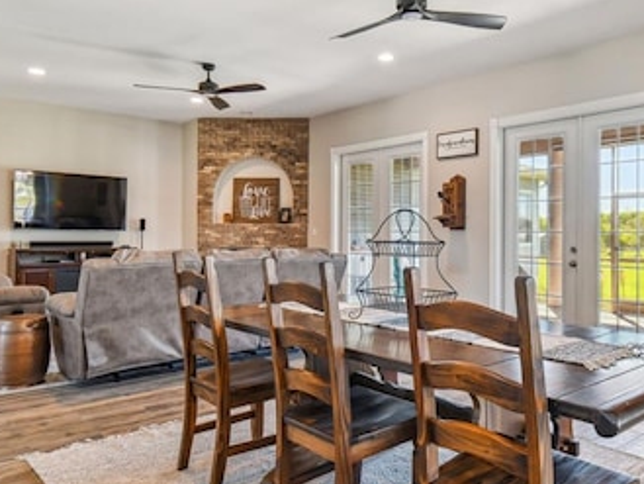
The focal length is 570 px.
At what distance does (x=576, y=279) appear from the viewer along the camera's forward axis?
494 cm

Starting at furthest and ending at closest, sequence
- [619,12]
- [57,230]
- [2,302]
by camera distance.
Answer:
[57,230]
[2,302]
[619,12]

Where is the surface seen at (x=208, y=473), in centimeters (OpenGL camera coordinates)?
(-51, -107, -271)

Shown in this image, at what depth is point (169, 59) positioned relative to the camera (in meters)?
5.78

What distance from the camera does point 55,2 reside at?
438cm

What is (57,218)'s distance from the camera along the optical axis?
8058mm

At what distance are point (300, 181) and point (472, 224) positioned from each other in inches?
124

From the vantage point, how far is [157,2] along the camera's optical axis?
4.30 metres

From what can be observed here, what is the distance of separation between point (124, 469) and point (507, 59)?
4651 mm

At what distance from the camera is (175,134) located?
9123 millimetres

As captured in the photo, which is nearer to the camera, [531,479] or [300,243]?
[531,479]

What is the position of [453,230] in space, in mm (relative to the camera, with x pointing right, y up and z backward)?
(1448, 129, -6087)

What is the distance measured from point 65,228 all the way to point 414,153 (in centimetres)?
483

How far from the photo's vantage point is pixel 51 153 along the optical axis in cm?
817

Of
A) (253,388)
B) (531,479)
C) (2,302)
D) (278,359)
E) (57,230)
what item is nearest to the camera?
(531,479)

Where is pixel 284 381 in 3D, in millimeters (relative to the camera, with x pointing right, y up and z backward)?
(-122, -494, -2057)

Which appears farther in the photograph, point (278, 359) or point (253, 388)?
point (253, 388)

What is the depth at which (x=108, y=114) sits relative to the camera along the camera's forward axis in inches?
338

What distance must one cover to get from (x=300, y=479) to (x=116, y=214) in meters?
7.03

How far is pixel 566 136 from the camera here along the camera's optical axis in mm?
5051

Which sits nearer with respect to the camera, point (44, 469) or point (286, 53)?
point (44, 469)

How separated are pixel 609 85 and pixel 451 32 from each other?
57.2 inches

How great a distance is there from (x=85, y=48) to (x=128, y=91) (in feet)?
5.47
